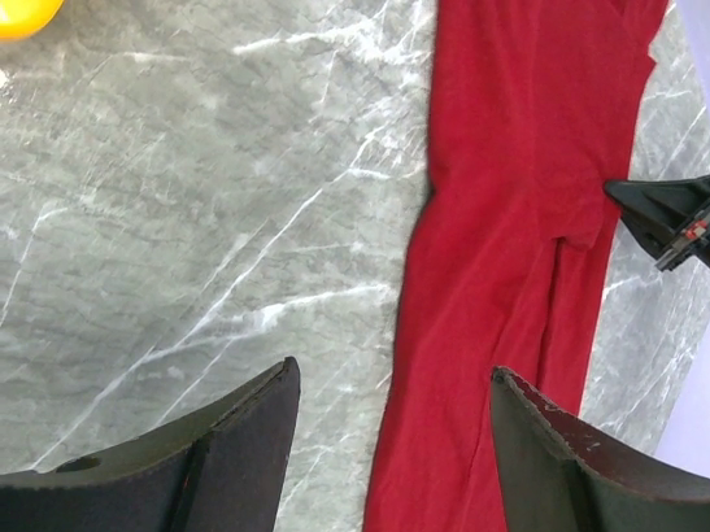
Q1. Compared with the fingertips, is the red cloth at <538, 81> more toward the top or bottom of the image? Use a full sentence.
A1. The red cloth at <538, 81> is nearer the top of the image than the fingertips.

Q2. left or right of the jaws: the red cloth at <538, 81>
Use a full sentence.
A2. To bring the tool in line with the red cloth at <538, 81>, nudge it right.

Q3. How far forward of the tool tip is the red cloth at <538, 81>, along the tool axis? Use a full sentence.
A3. Along where the gripper points, the separation between its tips and the red cloth at <538, 81> is 28.8 centimetres.

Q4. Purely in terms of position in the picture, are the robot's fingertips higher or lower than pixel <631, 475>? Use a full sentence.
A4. In the picture, the robot's fingertips appear higher than pixel <631, 475>.

